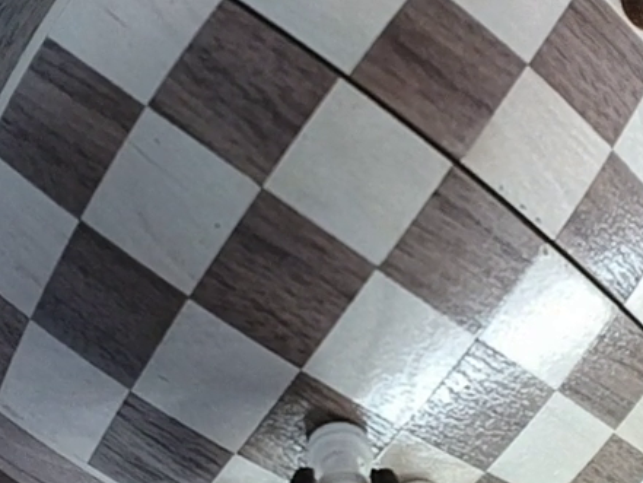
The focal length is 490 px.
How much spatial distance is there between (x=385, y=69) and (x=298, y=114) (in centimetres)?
2.1

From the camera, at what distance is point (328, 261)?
0.107 m

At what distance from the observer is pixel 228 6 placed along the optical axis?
0.311 ft

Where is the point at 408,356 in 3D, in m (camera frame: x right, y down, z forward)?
(0.020, 0.027, 0.112)

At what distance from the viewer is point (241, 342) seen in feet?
0.359

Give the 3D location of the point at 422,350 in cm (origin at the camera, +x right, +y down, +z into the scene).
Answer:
(2.4, 2.6, 11.2)

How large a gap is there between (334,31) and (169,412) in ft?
0.315

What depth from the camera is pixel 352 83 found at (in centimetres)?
9.9

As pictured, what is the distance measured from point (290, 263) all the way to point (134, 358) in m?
0.044

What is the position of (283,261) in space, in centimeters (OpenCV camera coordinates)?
(-0.8, 0.4, 10.6)

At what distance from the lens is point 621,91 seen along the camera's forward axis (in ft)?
0.336

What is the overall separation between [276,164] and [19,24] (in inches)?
2.77

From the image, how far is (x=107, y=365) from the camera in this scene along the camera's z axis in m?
0.109

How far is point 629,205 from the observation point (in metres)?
0.108

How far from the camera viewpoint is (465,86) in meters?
0.101

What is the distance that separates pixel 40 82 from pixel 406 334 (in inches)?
4.03

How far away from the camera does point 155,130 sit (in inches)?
3.90

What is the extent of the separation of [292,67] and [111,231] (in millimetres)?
53
